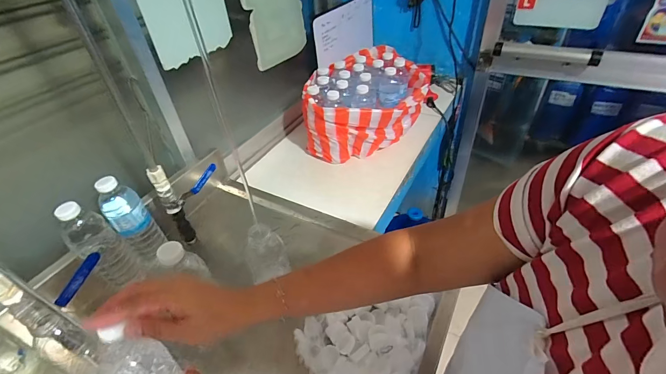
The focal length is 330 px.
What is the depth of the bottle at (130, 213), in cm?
60.4
